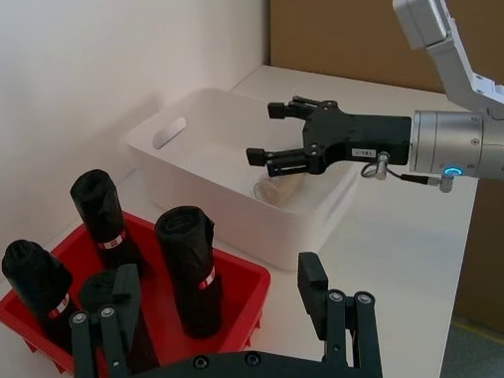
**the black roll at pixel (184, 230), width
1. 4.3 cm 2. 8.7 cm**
1.

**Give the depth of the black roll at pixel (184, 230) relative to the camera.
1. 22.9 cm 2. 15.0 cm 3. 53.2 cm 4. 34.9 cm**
4.

